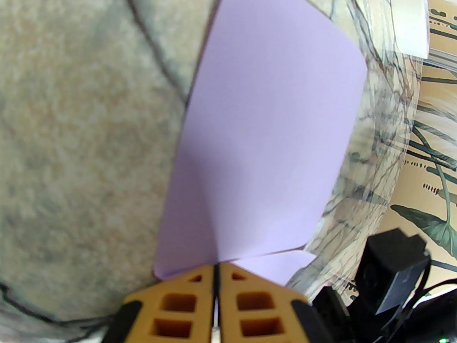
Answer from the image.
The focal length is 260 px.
Operator: Sideways, where's the paper at pixel (x=261, y=130) compared to the fingertips?
Robot: 2.1 cm right
Operator: What distance along the pointing axis separates the jaws from the paper at pixel (x=261, y=130)?
Robot: 1.4 cm
Operator: How much up-down offset separates the paper at pixel (x=261, y=130) from the TCP's approach line in the tool frame?
Robot: 5.0 cm up
